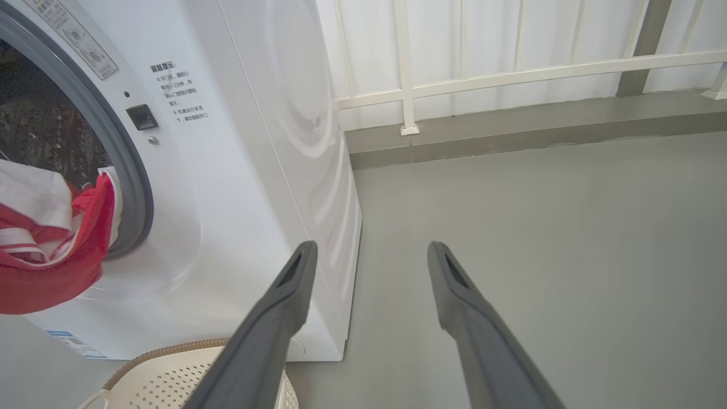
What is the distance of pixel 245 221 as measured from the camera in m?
0.295

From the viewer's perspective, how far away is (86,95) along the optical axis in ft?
0.786

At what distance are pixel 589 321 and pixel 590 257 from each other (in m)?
0.170

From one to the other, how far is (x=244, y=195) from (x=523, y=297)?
1.749 feet

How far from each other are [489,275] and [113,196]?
63.7cm

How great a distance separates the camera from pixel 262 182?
27.0 centimetres

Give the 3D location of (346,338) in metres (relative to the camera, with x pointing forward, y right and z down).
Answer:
(0.522, -0.032, 0.206)

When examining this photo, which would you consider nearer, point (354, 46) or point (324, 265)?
point (324, 265)

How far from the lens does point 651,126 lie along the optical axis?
89.3cm

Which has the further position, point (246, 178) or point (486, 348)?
point (246, 178)

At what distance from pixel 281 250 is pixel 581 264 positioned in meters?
0.607

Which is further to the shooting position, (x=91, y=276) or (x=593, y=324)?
(x=593, y=324)

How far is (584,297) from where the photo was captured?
514mm

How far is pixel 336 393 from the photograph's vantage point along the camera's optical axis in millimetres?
468

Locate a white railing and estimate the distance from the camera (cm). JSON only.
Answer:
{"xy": [485, 80], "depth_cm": 100.0}

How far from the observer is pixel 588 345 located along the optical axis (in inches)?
17.69

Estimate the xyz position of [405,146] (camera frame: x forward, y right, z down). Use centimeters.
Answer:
(103.3, 15.6, -30.4)

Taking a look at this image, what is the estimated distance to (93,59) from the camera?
0.221 meters
